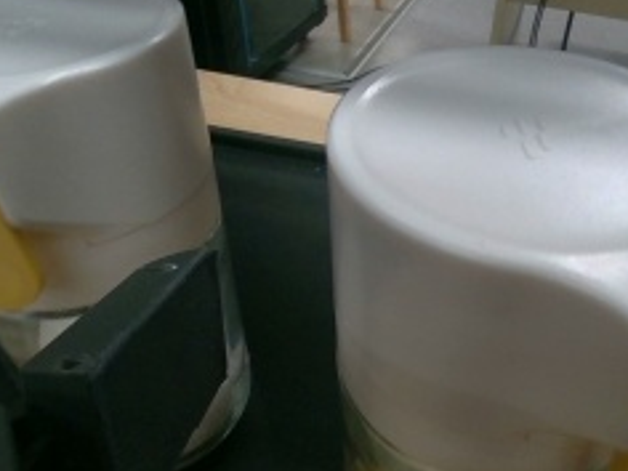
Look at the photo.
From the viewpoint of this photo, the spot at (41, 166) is 9.7 cm away.
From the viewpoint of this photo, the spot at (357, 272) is 7.7 cm away.
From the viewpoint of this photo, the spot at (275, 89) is 37.9 cm away.
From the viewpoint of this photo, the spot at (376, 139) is 7.8 cm away.
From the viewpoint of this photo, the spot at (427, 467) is 9.0 cm away.
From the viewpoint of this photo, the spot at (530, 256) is 5.9 cm away.
